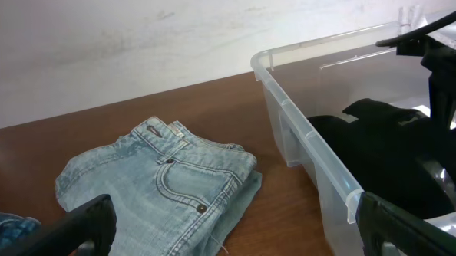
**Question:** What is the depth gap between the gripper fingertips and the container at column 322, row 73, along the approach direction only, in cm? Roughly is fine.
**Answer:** Approx. 28 centimeters.

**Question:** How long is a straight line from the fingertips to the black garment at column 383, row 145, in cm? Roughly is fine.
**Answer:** Approx. 21 centimeters.

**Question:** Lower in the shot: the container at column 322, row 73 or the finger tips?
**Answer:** The finger tips.

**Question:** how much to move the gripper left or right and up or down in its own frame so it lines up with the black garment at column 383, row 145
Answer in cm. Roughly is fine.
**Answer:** Right 15 centimeters and down 6 centimeters.

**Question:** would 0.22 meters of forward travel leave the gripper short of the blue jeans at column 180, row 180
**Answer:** No.

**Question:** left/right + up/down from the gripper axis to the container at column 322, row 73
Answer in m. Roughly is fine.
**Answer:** Right 0.12 meters and down 0.03 meters.

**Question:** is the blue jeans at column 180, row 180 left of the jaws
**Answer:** Yes.

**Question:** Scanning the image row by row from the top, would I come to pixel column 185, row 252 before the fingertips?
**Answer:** No.

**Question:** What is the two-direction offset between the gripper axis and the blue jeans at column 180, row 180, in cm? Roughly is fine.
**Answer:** Left 7 centimeters and down 13 centimeters.

